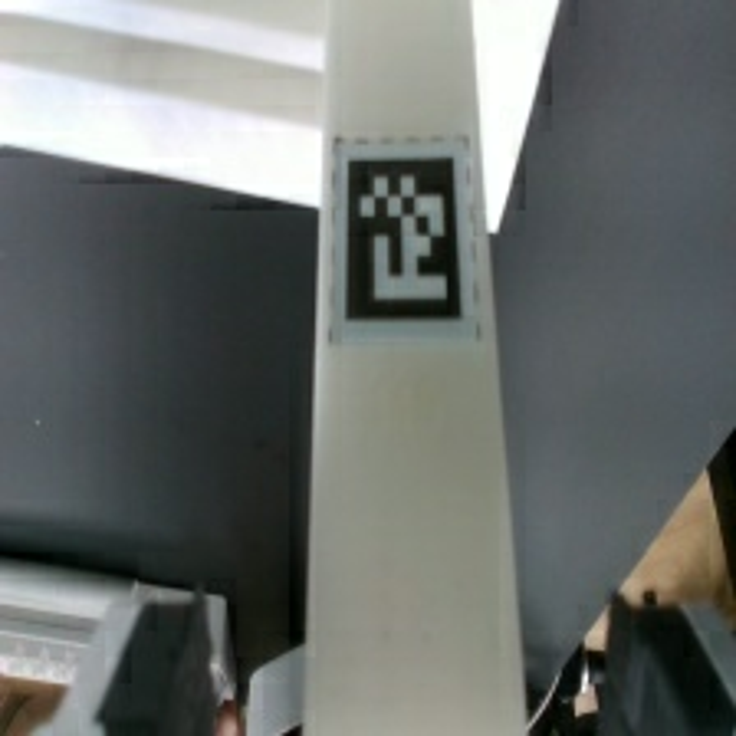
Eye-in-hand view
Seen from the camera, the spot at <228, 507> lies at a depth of 36.3cm.
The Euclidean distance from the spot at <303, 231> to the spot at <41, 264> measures 13.1cm.
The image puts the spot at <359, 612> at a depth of 7.6cm.
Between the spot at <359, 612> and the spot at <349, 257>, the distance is 3.6cm.
